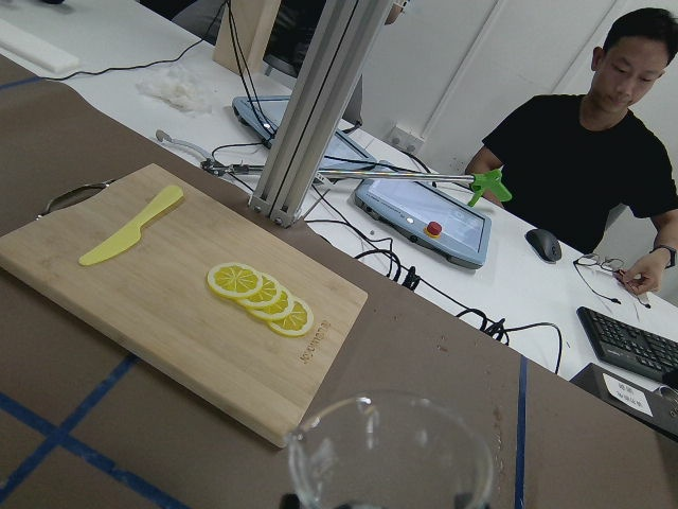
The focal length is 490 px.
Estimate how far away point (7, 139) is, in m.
0.589
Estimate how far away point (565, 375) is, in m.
0.862
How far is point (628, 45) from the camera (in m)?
1.204
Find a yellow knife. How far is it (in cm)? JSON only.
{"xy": [128, 235], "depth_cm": 52.3}
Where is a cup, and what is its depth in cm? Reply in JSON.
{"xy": [385, 450], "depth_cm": 23.7}
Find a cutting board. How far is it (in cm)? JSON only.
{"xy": [146, 297], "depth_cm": 47.8}
